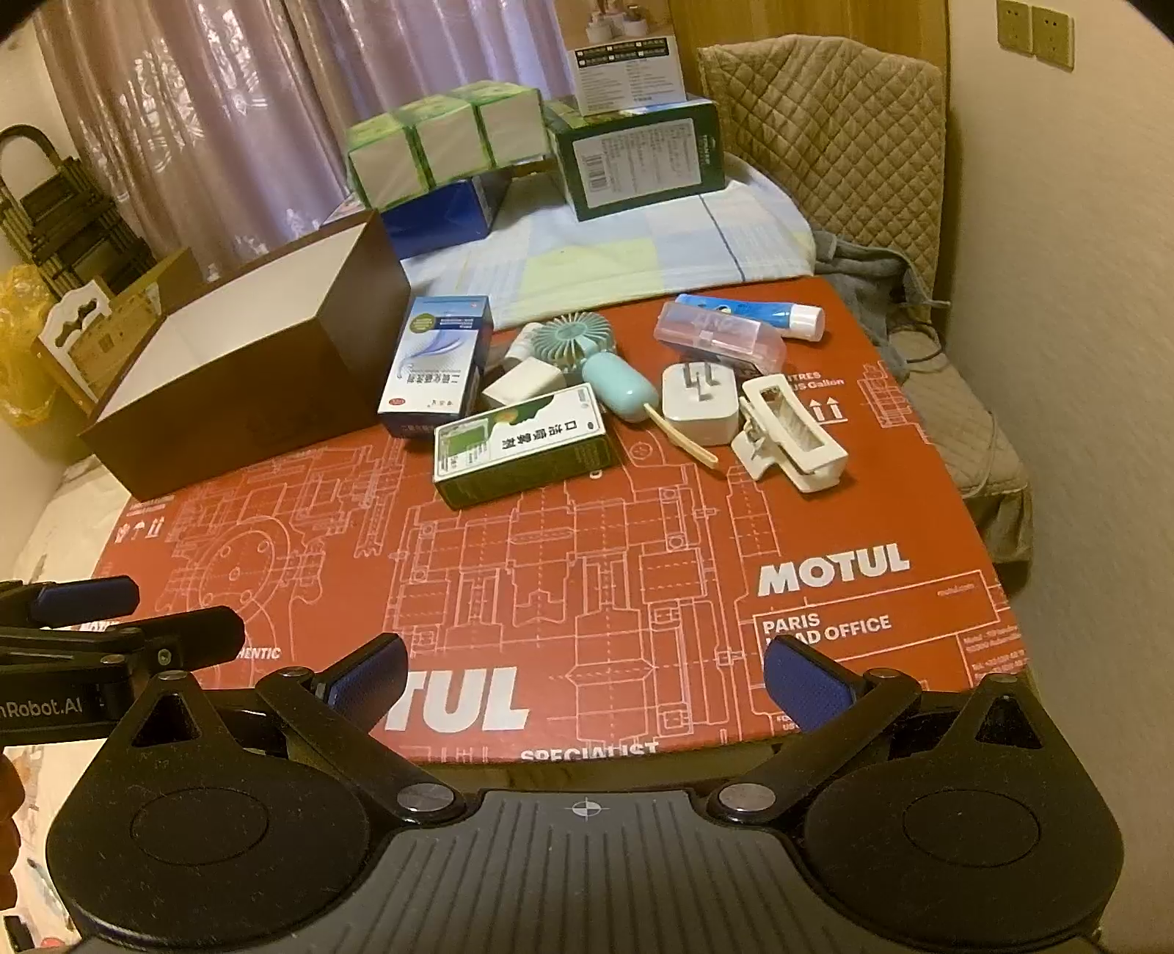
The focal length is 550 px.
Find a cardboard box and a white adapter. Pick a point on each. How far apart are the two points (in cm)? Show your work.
Cardboard box: pixel (654, 153), depth ≈ 57.1 cm
White adapter: pixel (698, 392), depth ≈ 35.1 cm
Difference across the image ≈ 35.6 cm
Depth difference = 57.1 - 35.1 = 22.0 cm
Total distance = sqrt(difference across the image^2 + depth difference^2) = sqrt(35.6^2 + 22.0^2) = 41.8 cm
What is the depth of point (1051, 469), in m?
0.66
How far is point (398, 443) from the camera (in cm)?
43.1
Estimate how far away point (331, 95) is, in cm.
114.2
